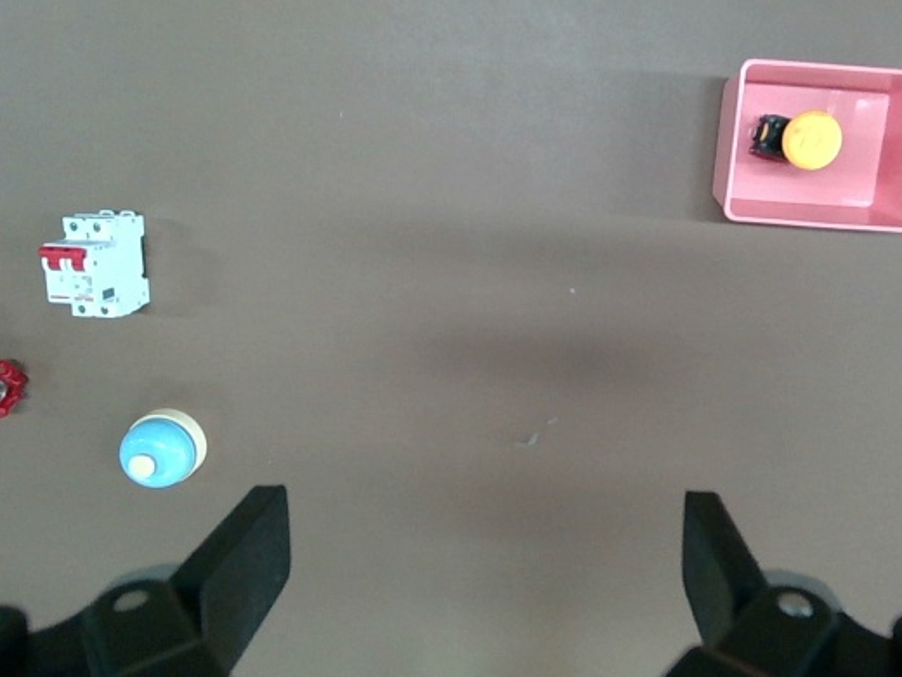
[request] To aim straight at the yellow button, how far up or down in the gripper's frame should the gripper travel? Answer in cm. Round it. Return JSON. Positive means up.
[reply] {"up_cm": 11}
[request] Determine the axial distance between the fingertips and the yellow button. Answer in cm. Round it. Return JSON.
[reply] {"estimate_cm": 29}
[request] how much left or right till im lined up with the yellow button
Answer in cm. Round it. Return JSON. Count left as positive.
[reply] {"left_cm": -19}
